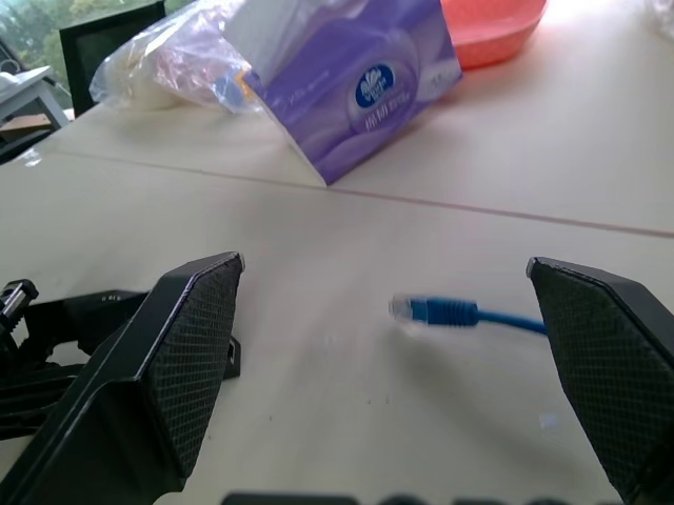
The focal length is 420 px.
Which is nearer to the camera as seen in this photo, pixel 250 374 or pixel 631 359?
pixel 631 359

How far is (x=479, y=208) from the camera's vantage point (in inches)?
8.45

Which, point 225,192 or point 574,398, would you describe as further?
point 225,192

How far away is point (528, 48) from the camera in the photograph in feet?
1.06

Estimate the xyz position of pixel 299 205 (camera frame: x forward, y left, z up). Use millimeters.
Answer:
(268, 20, 30)

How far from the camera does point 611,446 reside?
69 millimetres

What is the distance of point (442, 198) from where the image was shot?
0.754 feet

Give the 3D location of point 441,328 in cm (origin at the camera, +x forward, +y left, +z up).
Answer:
(17.0, -4.5, -3.1)

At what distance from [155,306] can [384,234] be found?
0.543ft

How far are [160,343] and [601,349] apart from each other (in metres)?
0.07

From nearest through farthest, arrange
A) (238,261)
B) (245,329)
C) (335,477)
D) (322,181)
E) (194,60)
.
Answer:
(238,261) < (335,477) < (245,329) < (322,181) < (194,60)

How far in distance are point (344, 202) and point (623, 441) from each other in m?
0.20

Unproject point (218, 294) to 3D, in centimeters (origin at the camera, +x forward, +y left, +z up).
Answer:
(8.2, 2.2, -0.8)

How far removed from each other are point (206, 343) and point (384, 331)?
4.52 inches

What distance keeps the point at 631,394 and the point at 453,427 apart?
84 mm

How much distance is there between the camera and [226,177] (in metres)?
0.33

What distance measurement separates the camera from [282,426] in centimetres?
16.2

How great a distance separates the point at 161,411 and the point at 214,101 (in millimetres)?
414

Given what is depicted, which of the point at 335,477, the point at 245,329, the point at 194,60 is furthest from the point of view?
the point at 194,60

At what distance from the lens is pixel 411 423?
0.484ft

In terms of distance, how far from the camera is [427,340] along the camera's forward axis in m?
0.17

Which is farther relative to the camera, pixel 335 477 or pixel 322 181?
pixel 322 181

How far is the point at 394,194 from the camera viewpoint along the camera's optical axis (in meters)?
0.25
